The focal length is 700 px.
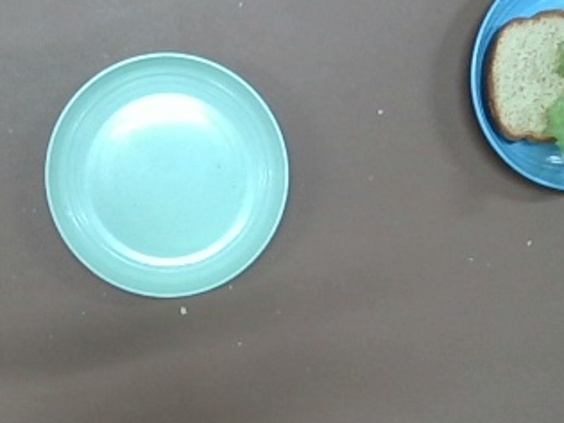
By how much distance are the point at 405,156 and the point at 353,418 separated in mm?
238

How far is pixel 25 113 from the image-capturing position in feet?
1.833

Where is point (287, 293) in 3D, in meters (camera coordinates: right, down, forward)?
(0.003, 0.072, 0.611)

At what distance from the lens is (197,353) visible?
0.602 meters

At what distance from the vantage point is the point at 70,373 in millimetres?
584

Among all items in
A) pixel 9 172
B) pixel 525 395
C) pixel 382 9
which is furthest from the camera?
pixel 525 395

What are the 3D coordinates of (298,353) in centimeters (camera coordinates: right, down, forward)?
(1.3, 12.7, 61.8)

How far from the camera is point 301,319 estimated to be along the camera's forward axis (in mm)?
616

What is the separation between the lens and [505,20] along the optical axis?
0.614 m

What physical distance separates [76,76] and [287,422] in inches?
13.92

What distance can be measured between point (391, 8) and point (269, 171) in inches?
6.77

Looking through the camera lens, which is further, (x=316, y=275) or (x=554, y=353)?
(x=554, y=353)

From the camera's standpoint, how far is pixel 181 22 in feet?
1.886

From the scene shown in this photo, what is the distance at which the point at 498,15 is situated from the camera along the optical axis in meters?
0.609

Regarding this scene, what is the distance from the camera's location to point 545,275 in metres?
0.650

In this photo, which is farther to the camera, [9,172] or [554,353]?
[554,353]

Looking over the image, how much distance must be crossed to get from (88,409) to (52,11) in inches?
13.40

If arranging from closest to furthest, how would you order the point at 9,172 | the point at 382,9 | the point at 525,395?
the point at 9,172 → the point at 382,9 → the point at 525,395

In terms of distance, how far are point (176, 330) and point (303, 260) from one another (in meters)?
0.126

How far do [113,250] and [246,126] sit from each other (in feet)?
0.496

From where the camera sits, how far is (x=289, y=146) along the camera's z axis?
1.967 ft

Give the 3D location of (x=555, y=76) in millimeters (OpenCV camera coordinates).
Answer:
(224, -111, 609)

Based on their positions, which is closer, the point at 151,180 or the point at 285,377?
the point at 151,180
